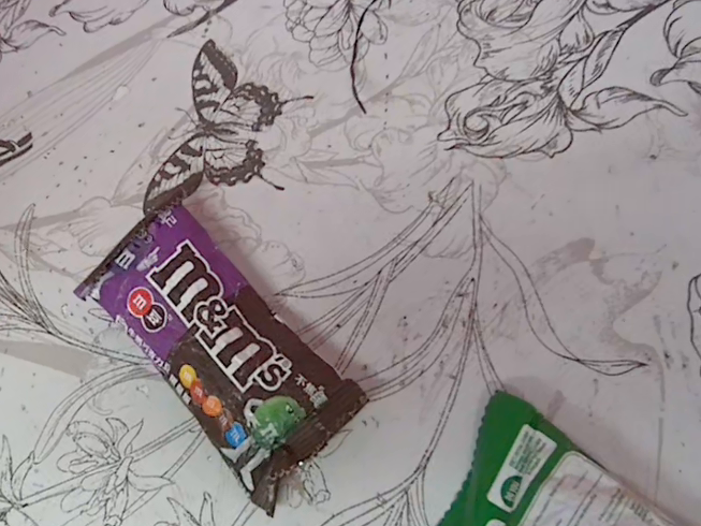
What is the distance between the camera and point (312, 514)? I need it in centimetres. Roughly is fine.
=> 28
From this vantage point, how far off is point (219, 246)? I need it in centimetres. Roughly is fine.
=> 31
Which is nearest the camera out of point (239, 322) and point (134, 113)?
=> point (239, 322)
Estimate the distance from the camera to point (336, 267). I need it in centimetres. Roughly is fine.
=> 32
From the camera, how far is point (398, 151)? I need it in centimetres. Roughly is fine.
=> 33
